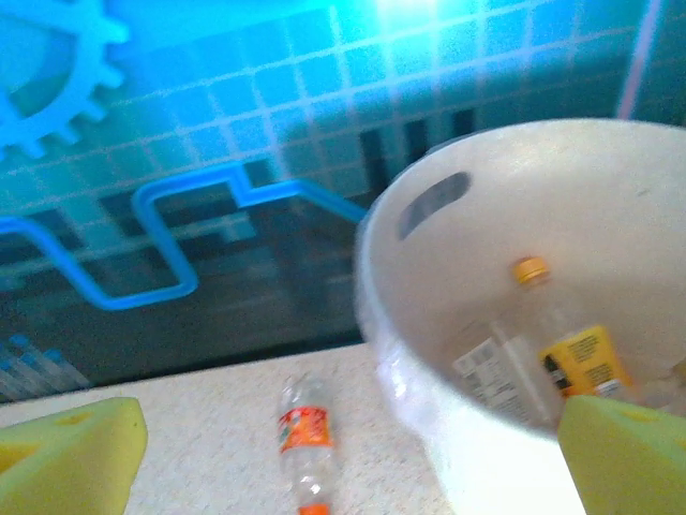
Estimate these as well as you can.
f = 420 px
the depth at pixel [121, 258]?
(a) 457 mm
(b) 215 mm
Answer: a
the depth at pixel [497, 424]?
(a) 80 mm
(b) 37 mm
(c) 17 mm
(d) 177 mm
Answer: d
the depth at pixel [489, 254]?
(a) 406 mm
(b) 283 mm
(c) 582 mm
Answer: a
